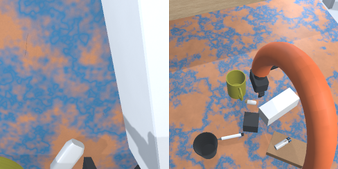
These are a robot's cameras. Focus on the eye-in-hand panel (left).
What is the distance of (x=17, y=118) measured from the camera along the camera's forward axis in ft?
0.59

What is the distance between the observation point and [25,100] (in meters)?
0.17

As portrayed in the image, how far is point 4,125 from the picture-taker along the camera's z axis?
7.10 inches

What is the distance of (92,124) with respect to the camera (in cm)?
19.5

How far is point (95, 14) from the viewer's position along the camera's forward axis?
15.9 centimetres

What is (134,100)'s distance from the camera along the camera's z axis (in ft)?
0.48

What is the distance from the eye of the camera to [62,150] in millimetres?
194

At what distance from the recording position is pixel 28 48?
0.519ft
